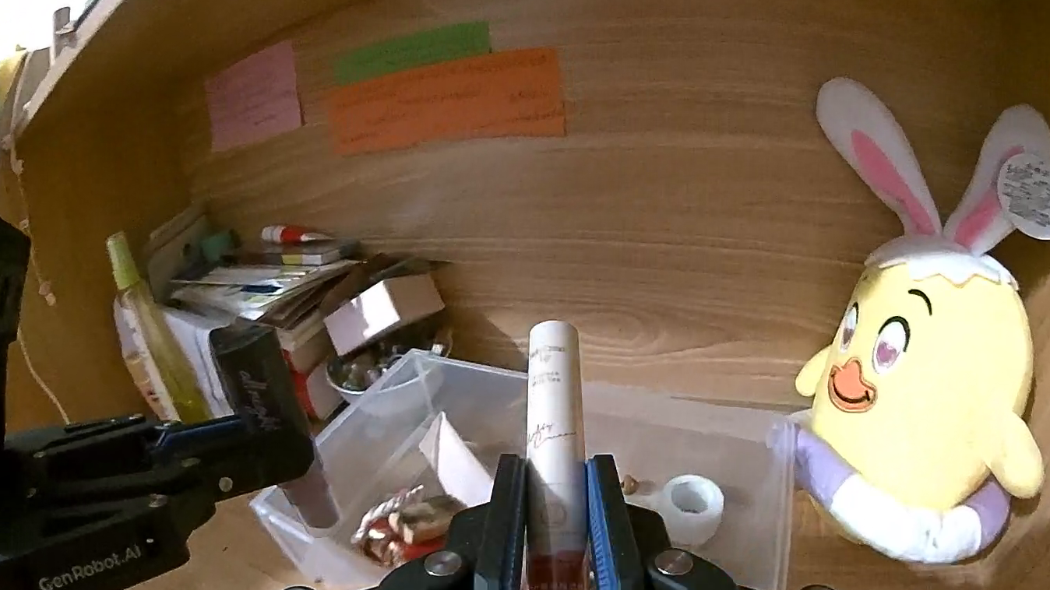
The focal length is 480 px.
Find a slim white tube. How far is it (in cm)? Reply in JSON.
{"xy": [556, 571], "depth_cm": 10.5}
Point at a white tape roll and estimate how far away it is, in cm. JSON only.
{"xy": [690, 501], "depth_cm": 27.2}
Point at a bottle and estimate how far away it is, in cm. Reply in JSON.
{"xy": [175, 392], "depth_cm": 32.9}
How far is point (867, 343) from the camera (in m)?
0.214
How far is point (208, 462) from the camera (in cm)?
12.3
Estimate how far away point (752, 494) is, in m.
0.279
